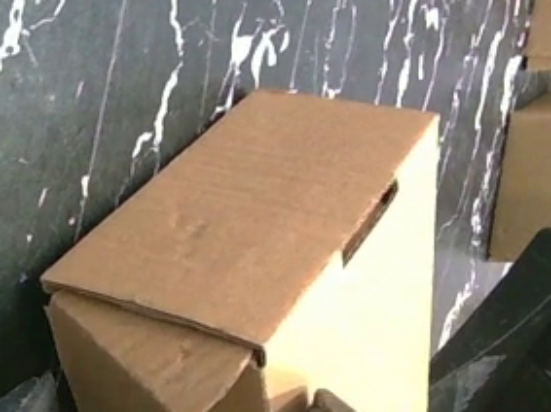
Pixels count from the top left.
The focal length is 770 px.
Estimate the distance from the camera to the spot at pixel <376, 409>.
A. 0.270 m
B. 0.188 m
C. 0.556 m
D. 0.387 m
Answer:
B
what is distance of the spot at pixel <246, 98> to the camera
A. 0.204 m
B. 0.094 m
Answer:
A
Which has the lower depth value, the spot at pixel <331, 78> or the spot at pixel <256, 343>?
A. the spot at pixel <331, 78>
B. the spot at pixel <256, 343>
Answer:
B
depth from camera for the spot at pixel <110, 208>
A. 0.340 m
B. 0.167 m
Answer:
B
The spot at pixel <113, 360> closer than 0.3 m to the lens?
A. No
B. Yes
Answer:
B
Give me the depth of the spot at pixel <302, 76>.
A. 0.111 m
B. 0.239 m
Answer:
B
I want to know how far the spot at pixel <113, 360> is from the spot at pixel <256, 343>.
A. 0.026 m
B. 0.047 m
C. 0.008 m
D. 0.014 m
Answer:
A
